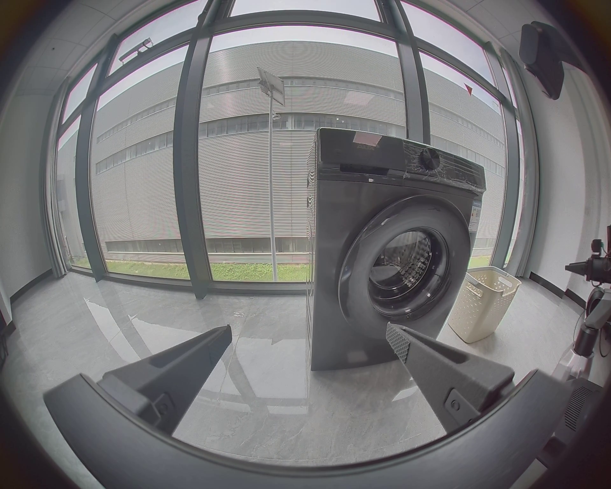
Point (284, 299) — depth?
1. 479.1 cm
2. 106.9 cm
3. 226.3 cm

2. 106.9 cm

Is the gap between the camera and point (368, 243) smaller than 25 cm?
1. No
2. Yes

1. No

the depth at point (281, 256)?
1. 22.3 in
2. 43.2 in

2. 43.2 in

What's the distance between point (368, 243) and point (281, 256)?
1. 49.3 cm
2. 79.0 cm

2. 79.0 cm

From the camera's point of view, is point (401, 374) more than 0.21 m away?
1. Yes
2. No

1. Yes

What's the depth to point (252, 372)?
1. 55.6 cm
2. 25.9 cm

1. 55.6 cm

